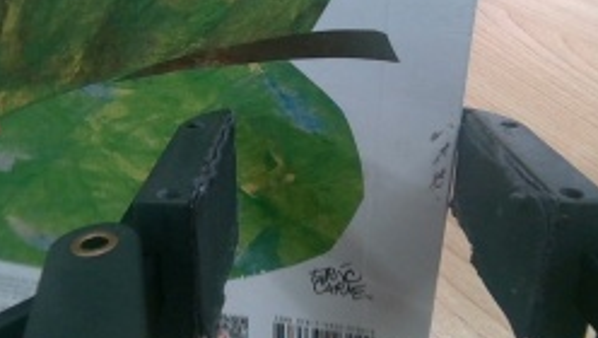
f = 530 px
The Euclidean distance from pixel (490, 85) to the big picture book at (155, 73) measures 16 cm.
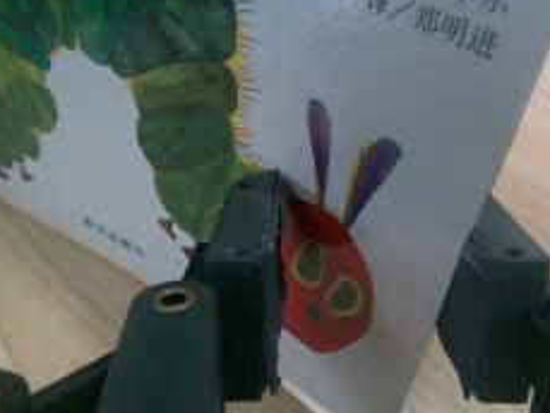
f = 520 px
The Euclidean distance from pixel (150, 58) to pixel (46, 25) measures 3 cm.
